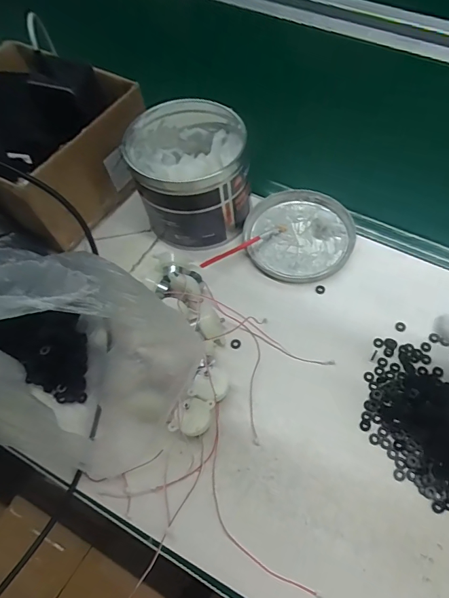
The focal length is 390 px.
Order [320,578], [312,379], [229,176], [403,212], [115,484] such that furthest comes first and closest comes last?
[403,212] → [229,176] → [312,379] → [115,484] → [320,578]

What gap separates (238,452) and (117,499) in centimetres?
11.2

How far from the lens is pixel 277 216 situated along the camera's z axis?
1.637ft

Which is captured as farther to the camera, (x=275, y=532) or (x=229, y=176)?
(x=229, y=176)

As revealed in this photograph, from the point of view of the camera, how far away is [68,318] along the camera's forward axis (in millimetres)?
408

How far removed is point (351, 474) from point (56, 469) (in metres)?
0.253

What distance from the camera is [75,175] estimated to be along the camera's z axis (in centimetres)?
45.9

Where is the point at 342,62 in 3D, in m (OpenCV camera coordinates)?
(0.237, -0.465, 0.804)

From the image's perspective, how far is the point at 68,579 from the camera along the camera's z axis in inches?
20.08

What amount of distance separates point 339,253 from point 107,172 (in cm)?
28.9

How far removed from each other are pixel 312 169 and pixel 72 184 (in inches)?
23.51

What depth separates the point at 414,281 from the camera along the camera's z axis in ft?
1.400

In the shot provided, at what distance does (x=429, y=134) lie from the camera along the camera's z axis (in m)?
0.842

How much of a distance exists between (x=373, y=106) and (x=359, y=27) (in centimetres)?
17.3

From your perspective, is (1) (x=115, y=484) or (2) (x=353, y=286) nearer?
(1) (x=115, y=484)

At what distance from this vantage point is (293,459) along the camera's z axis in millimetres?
340

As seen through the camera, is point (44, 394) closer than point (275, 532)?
No

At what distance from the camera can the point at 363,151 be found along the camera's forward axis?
882 millimetres

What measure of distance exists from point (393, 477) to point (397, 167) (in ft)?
2.491

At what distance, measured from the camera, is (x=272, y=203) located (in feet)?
1.654

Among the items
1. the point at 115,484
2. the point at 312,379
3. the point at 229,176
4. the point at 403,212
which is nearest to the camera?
the point at 115,484

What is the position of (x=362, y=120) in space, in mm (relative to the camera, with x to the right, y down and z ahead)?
(299, -381, 858)

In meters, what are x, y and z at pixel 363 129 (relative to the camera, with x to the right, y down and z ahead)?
(0.306, -0.365, 0.865)
